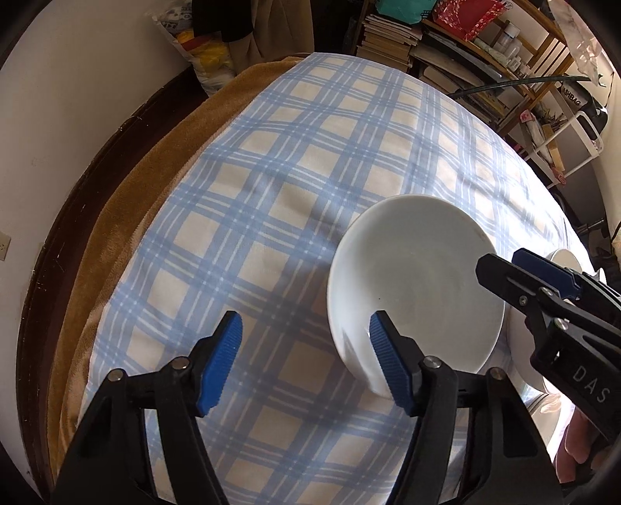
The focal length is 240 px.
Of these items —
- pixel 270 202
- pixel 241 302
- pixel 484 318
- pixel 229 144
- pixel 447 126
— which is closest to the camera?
pixel 484 318

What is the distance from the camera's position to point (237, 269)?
16.3 cm

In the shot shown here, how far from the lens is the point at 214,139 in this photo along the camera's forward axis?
0.676 feet

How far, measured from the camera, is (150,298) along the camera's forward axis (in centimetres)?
15.1

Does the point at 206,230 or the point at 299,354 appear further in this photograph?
the point at 206,230

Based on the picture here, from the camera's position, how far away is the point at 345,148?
0.196 meters

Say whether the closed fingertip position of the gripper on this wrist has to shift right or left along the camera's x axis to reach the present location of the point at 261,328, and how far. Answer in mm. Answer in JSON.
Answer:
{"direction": "left", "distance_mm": 30}

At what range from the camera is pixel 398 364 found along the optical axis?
0.079m

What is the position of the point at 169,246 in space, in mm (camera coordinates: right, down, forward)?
(-106, -5, 163)

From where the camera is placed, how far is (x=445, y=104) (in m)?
0.246

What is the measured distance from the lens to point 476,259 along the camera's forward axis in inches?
4.83

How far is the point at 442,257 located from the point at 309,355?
10.7 cm

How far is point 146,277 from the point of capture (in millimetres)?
155

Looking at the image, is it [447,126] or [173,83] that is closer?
[447,126]

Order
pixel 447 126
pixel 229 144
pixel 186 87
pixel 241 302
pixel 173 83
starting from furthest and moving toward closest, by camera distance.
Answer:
pixel 186 87 → pixel 173 83 → pixel 447 126 → pixel 229 144 → pixel 241 302

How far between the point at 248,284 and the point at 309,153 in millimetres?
120

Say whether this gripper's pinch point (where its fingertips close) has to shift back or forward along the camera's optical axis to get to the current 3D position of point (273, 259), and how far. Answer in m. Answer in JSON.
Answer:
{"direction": "forward", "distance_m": 0.035}

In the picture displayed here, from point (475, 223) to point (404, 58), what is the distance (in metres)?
0.836

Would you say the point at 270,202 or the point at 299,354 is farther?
the point at 270,202

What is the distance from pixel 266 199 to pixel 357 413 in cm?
17.0

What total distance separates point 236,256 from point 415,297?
5.14 inches

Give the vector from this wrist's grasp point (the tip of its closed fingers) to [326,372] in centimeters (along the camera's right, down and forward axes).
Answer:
(1.3, 4.3, 1.1)

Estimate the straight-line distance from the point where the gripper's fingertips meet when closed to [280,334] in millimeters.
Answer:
31

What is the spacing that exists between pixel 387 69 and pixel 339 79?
94 mm

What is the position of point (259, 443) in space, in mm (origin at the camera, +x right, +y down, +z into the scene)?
(-32, 129, 123)

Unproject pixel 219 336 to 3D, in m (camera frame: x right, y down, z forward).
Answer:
(-0.036, 0.034, 0.088)

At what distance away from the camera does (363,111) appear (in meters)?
0.218
